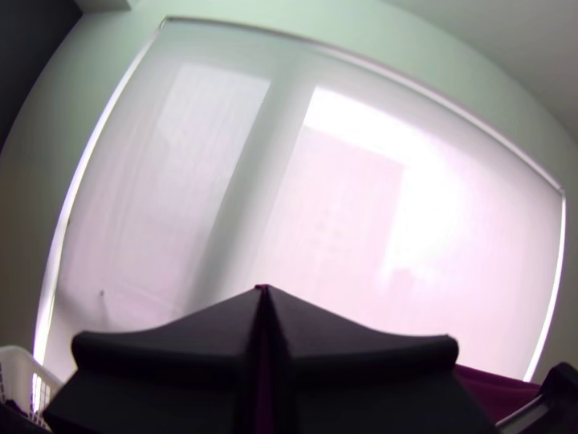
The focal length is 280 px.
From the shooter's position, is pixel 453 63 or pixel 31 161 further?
pixel 453 63

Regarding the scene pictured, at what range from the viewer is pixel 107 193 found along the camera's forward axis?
688 mm

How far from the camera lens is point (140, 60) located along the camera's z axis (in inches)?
29.78

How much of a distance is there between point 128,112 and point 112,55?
0.32 meters

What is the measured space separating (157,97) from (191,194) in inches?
13.75

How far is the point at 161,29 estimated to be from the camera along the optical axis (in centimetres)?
77.9

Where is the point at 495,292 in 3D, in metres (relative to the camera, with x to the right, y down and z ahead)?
(0.729, 0.255, 0.740)

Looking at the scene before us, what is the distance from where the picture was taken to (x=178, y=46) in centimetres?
77.0

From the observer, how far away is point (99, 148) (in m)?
0.70

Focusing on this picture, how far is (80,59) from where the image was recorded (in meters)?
0.74

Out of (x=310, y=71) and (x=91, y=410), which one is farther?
(x=310, y=71)

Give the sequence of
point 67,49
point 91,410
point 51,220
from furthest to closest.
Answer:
point 67,49 → point 51,220 → point 91,410

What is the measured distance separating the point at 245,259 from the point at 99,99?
28.95 inches

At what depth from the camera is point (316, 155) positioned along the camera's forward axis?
0.75 meters

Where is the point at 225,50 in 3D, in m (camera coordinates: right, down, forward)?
(-0.195, -0.552, 0.777)

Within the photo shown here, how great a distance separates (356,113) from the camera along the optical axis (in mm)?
776

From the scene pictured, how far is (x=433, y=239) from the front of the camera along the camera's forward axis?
0.74 m

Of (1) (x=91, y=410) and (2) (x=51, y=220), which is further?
(2) (x=51, y=220)

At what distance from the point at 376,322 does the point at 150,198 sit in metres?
0.72

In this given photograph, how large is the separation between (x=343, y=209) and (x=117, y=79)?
2.819 ft

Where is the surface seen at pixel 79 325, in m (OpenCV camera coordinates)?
(-0.640, 0.338, 0.623)

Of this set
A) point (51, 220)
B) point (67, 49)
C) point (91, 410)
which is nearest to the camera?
point (91, 410)

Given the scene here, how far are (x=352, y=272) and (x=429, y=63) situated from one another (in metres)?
0.80
